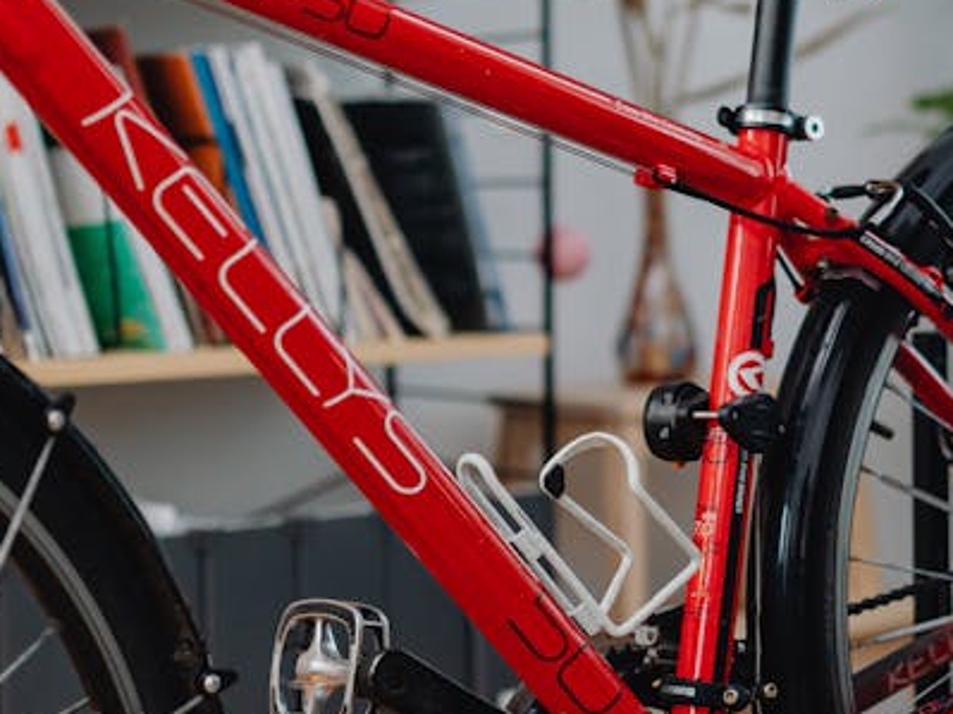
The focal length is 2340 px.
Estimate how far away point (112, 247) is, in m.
2.066
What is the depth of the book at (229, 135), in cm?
212.9
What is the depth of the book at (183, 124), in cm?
211.5
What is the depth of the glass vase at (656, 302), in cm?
273.4
